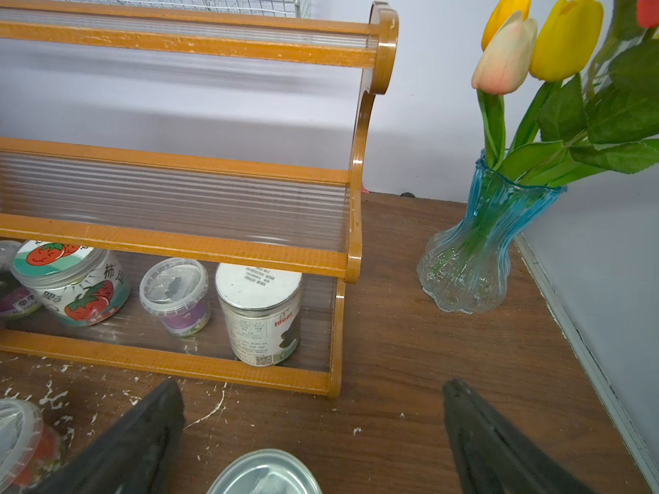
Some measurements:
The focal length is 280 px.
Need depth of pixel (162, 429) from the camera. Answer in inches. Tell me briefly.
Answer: From where the picture was taken, pixel (162, 429) is about 3.3 in away.
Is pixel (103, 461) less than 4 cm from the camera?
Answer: No.
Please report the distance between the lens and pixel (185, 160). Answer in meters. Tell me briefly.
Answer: In this image, the depth of pixel (185, 160) is roughly 0.322 m.
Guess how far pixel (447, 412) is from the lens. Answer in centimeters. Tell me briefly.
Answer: The z-distance from the camera to pixel (447, 412) is 9.9 cm.
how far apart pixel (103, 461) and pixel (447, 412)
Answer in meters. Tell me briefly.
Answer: A straight line from pixel (103, 461) to pixel (447, 412) would be 0.099 m long.
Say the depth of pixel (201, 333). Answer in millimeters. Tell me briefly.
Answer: In camera coordinates, pixel (201, 333) has a depth of 337 mm.
